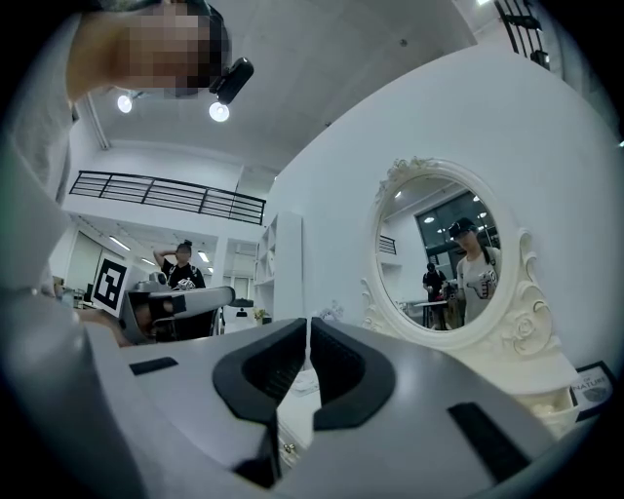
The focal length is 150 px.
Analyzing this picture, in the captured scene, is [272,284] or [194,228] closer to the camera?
[272,284]

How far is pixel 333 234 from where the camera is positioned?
36.81 inches

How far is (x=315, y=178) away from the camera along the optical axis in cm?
132.5

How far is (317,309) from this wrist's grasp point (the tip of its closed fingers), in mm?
940

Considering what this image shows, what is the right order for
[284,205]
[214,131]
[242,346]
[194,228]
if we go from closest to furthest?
[242,346], [284,205], [194,228], [214,131]

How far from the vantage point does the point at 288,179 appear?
2196 millimetres

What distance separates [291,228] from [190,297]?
1.24 m

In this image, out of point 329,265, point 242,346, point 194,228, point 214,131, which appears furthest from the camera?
point 214,131

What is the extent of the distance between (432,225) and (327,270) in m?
0.64

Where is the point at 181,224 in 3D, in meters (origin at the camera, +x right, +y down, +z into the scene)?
(-2.846, -0.467, 2.555)

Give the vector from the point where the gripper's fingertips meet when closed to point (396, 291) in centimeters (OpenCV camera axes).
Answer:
(34.3, 13.2, 42.4)

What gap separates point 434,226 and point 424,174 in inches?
7.92

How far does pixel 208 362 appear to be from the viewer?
0.04 meters

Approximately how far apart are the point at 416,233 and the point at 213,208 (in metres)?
3.89

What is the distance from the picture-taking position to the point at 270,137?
371.6 centimetres

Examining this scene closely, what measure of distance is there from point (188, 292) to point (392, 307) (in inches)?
23.83

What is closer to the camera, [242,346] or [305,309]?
[242,346]

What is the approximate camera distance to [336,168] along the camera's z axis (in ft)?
3.36

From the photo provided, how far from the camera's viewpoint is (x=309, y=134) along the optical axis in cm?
376.8

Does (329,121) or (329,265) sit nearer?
(329,265)

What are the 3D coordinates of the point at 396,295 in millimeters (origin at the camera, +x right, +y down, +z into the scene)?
(334, 199, 525)

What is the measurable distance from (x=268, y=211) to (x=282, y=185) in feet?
2.65

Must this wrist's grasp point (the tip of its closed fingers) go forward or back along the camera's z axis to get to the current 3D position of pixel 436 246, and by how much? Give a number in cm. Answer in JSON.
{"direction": "forward", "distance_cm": 32.3}

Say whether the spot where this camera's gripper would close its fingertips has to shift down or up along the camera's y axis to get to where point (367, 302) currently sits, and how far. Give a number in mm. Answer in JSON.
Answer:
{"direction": "down", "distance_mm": 196}

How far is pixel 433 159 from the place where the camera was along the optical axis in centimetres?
39.3

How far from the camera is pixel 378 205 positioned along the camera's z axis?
0.61 m

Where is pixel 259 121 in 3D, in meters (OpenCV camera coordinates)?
(-1.462, -3.457, 3.209)
